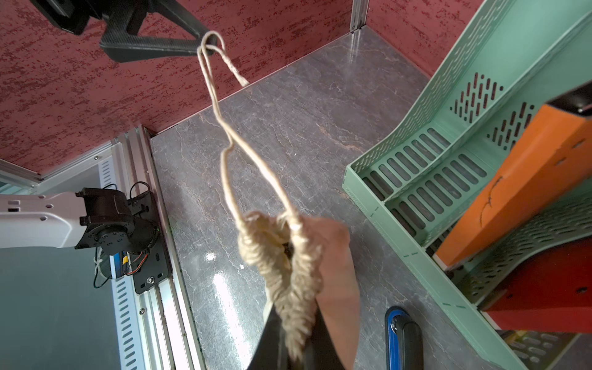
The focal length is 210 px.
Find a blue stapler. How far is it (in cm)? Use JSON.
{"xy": [402, 339], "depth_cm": 28.7}
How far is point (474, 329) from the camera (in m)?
0.283
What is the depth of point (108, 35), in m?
0.154
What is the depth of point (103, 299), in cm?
40.8
